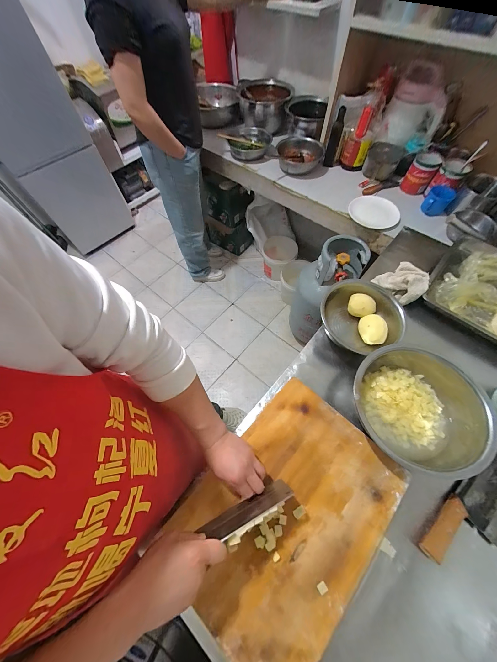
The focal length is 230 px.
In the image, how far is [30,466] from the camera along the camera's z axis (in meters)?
0.18

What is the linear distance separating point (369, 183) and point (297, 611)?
1355 mm

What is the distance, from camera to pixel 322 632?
0.38 meters

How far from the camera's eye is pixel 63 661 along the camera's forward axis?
22.8 centimetres

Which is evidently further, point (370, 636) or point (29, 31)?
point (29, 31)

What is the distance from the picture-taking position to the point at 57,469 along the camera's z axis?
205mm

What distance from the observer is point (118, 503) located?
0.27m

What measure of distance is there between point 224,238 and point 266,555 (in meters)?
1.86

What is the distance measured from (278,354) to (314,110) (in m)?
1.24

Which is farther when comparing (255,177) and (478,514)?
(255,177)

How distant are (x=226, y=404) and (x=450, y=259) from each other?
1179 mm

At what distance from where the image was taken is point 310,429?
1.686 feet

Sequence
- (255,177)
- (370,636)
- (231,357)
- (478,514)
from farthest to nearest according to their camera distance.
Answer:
(231,357) → (255,177) → (478,514) → (370,636)

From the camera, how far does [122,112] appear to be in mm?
1341

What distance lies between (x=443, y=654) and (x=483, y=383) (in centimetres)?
55.5

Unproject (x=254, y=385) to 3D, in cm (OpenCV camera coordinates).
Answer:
(3.8, 33.4, 140.8)

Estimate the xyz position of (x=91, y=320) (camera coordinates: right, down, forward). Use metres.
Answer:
(-0.168, -0.011, 0.245)

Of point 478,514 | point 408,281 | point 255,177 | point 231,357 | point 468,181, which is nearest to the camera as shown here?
point 478,514

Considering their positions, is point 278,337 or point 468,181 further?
point 278,337

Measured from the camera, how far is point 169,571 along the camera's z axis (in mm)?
292

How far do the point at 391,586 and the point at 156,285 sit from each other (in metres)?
2.02

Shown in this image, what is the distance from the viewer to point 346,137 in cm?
104.2

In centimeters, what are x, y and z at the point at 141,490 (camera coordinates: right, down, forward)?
(-14.0, 20.8, 30.0)
